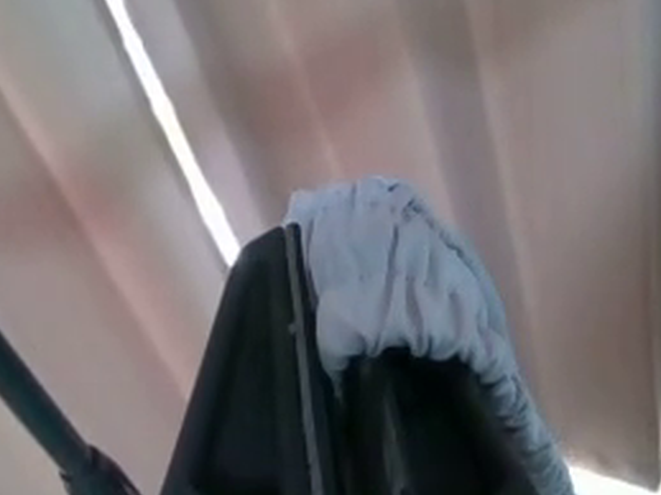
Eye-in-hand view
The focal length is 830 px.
point (108, 320) z distance from camera:
661 millimetres
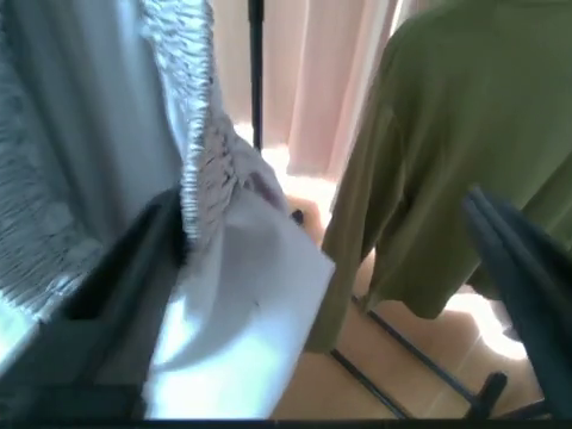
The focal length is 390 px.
point (458, 321) z distance from camera:
1007 millimetres
